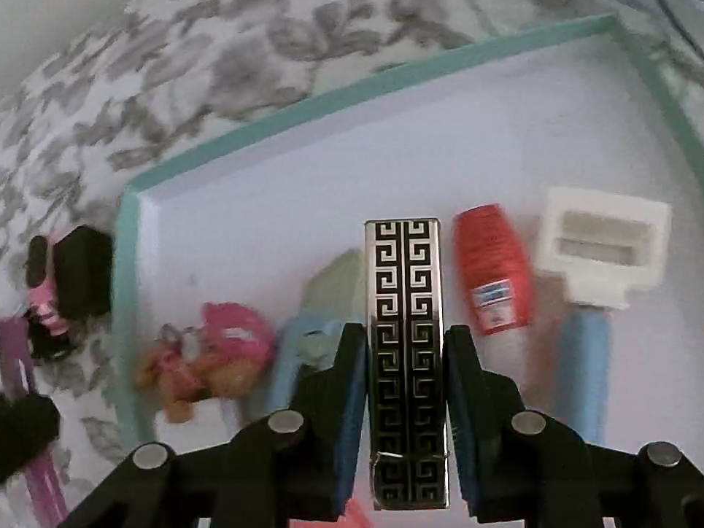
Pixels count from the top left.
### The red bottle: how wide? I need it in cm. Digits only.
2.8

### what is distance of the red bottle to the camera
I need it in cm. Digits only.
17.3

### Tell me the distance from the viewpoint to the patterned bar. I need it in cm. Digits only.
10.4

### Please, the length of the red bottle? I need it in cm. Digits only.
5.1

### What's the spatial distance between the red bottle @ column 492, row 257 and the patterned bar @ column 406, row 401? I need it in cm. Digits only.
8.2

